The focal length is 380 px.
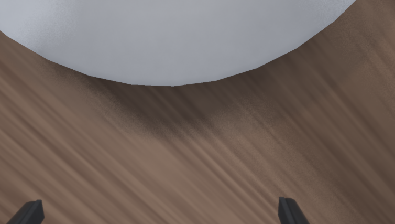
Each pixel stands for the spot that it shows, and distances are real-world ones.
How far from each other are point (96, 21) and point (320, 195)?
14.5 cm

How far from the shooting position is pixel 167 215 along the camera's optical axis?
211 mm

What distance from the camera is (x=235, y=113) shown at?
0.190m

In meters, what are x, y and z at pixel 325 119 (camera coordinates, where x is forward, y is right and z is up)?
(0.191, 0.065, -0.004)

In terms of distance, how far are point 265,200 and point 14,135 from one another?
0.137m

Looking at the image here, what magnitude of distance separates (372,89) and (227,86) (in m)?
0.071

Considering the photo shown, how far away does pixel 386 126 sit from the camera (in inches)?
7.56

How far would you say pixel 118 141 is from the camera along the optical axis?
19.6 centimetres

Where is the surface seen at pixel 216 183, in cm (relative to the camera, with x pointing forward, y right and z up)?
(20.4, 1.1, -3.8)

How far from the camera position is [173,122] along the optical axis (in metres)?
0.192

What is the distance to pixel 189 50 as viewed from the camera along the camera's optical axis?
0.530ft

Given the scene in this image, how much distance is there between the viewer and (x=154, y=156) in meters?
0.199

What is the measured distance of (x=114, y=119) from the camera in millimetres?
192

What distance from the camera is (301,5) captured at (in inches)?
6.09

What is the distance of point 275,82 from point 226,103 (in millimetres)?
26

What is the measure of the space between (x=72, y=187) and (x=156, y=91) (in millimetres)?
72

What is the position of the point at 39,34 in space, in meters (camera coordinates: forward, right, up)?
(0.157, -0.065, 0.032)
